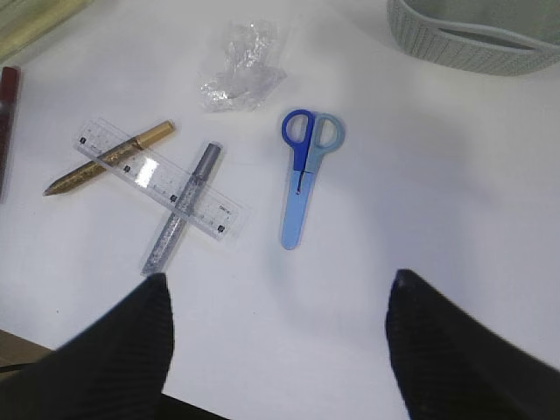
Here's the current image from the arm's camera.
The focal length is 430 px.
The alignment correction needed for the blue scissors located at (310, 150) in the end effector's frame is 3.3 centimeters right and 4.8 centimeters down.
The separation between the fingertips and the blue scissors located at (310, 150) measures 26.3 centimeters.
